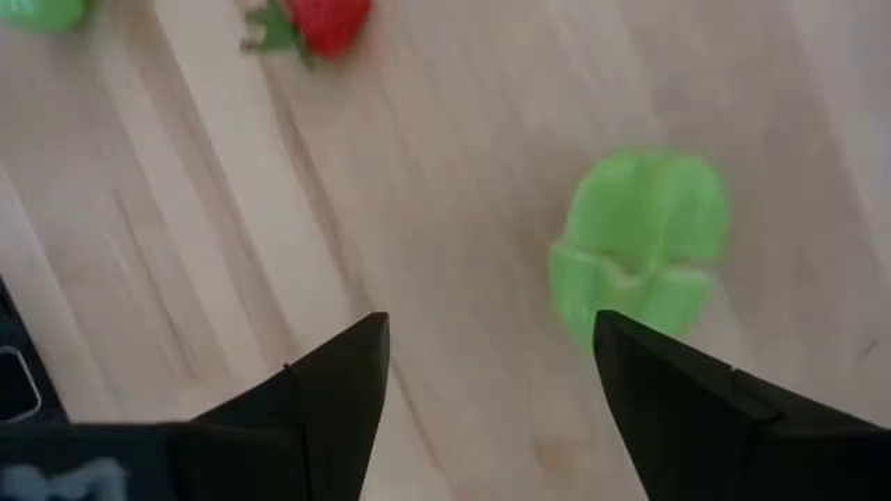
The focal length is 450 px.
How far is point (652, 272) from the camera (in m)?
0.136
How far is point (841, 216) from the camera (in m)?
0.153
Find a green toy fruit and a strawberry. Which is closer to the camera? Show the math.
Green toy fruit: at (638, 245), depth ~ 13.7 cm
Strawberry: at (311, 25), depth ~ 16.8 cm
Depths: 13.7 < 16.8
Closer: green toy fruit
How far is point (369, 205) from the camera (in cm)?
20.1
